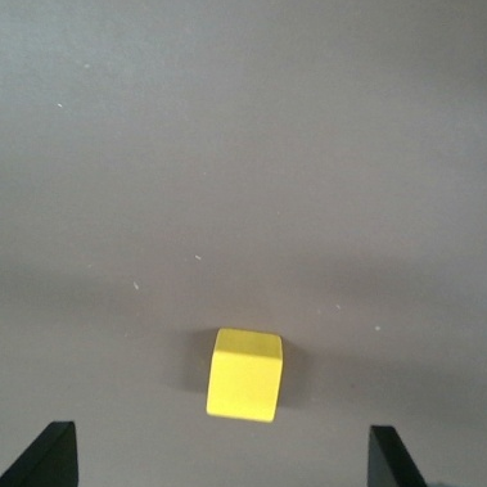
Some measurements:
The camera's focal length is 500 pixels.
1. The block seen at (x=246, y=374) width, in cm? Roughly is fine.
5cm
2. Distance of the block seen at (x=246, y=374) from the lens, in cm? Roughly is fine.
35cm
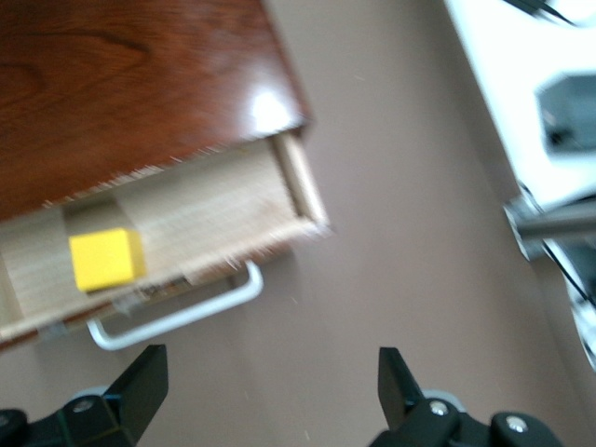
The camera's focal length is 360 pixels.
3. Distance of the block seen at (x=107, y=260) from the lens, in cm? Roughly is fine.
32cm
